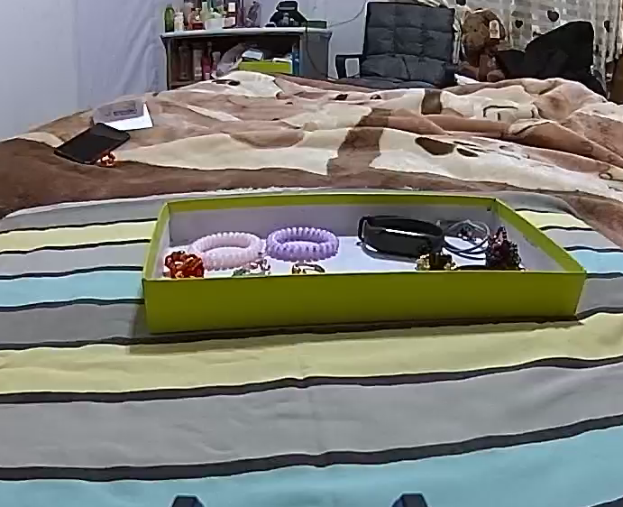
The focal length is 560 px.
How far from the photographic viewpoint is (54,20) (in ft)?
5.99

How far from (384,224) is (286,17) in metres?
2.46

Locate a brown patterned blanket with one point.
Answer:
(484,145)

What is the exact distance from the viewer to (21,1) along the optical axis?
1.64m

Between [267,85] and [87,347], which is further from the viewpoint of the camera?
[267,85]

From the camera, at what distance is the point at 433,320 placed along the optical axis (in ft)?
1.07

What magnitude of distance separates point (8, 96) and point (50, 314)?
1723 mm

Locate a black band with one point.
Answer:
(400, 235)

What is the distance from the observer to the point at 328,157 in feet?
3.13

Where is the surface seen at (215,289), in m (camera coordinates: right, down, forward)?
(-0.052, 0.019, 0.299)

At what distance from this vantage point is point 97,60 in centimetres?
212.7

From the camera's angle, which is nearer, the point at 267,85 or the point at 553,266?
the point at 553,266

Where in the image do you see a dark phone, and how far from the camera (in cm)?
[94,142], 95.7 cm

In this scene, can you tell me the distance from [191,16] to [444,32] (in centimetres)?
124.3

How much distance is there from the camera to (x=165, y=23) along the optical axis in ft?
8.44

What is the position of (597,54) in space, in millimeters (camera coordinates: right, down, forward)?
(1376, -1040, 2352)

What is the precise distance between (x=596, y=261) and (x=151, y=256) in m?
0.35

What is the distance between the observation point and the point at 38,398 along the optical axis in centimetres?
24.6

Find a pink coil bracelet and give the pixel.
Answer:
(227,246)

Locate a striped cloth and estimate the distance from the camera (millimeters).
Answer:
(268, 434), 230 millimeters

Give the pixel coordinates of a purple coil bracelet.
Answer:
(301, 242)

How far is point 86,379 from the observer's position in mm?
262

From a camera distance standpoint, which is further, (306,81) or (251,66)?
(251,66)
